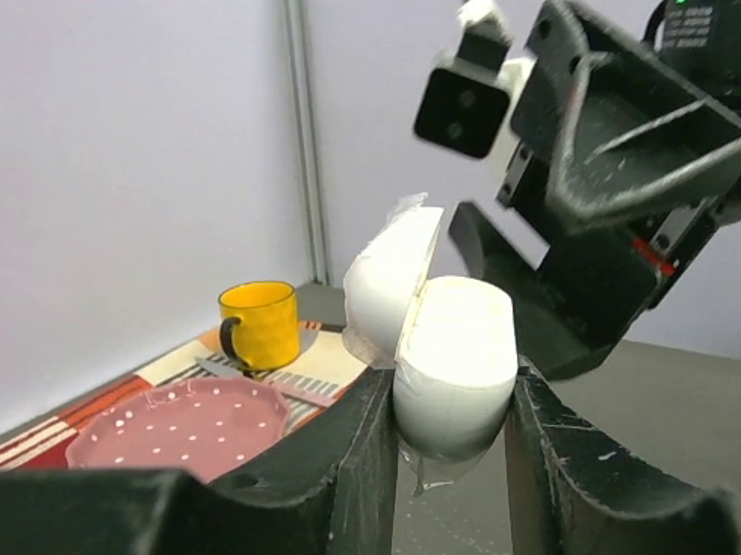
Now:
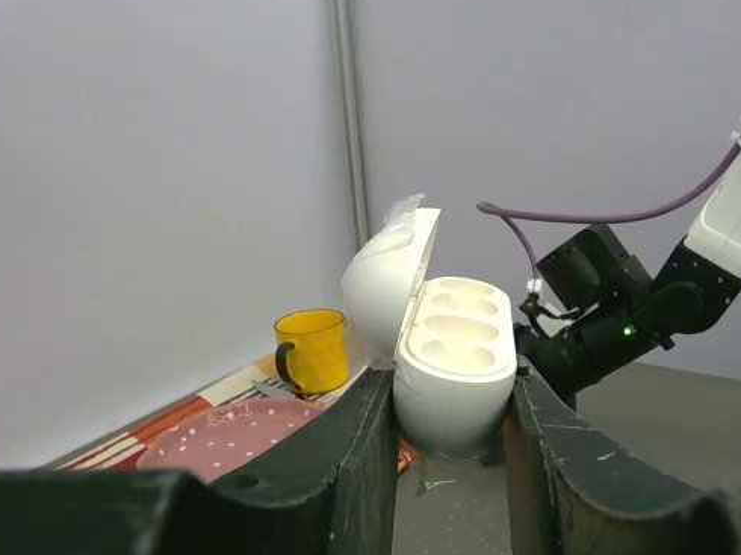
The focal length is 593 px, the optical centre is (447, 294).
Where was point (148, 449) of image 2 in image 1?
[80, 435]
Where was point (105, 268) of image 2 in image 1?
[24, 237]
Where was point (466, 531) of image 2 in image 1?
[426, 515]
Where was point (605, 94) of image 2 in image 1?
hidden
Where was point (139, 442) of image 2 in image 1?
[70, 427]
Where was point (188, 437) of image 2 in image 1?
[124, 421]
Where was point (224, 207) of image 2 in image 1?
[160, 172]
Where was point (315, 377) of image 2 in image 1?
[263, 353]
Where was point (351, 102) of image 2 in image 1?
[298, 59]
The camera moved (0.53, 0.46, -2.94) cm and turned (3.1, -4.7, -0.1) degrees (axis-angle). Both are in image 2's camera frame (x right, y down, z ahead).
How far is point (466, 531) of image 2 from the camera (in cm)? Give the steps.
In image 1: (426, 515)
Lens distortion: small
With the camera's turn undone = (426, 515) rotated by (-3.1, 4.7, 0.1) degrees = (474, 552)
Disparity in y = 552 − 531 = 21 px
Pixels from centre = 552 − 294 = 258 px
Depth = (focal length × move down − pixels from centre × move ahead) / disparity = (593 × 0.46 − 258 × (-2.94)) / 21 = (272.78 − (-758.52)) / 21 = 1031.3 / 21 = 49.1 cm
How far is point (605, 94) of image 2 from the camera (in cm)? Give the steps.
In image 1: hidden, so can't triangulate
Depth by eye ≈ 77.1 cm
